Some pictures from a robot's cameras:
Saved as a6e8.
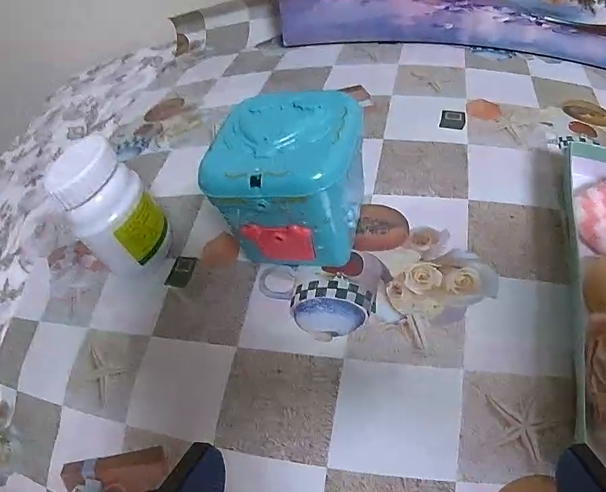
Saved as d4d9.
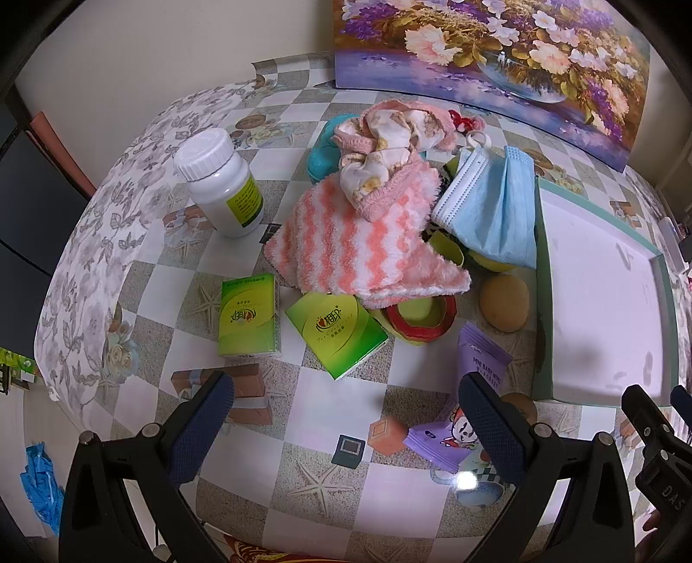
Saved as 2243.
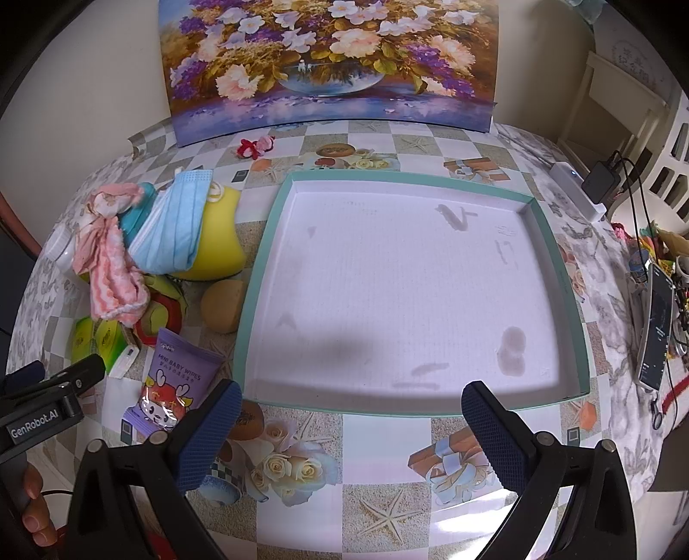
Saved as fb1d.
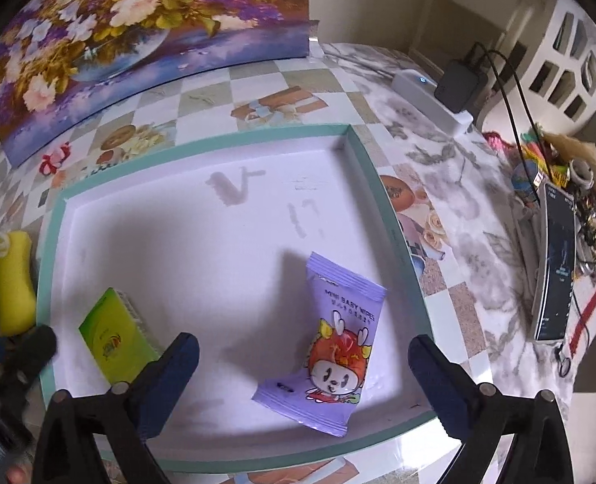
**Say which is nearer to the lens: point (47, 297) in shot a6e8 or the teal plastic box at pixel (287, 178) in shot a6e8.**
the teal plastic box at pixel (287, 178) in shot a6e8

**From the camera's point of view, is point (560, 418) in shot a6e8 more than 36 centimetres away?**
no

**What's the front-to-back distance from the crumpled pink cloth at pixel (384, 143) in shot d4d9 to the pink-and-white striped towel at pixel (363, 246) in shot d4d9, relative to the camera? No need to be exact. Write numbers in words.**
three centimetres

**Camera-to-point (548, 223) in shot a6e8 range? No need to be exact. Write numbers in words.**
twenty-four centimetres

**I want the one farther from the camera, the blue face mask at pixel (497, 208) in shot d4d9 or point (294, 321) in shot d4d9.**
point (294, 321) in shot d4d9

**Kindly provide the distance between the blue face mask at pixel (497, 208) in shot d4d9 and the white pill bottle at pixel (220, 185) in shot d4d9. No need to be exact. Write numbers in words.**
twenty-one centimetres

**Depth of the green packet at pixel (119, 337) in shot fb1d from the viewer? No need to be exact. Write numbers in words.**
twelve centimetres

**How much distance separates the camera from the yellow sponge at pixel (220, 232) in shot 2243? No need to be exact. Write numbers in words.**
twenty-one centimetres

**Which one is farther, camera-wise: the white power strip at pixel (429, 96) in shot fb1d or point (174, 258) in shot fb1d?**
the white power strip at pixel (429, 96) in shot fb1d

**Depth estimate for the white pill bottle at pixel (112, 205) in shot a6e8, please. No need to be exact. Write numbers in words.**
twenty-five centimetres

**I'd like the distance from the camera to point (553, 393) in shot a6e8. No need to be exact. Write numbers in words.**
eighteen centimetres

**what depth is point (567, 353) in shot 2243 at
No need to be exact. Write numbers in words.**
nineteen centimetres

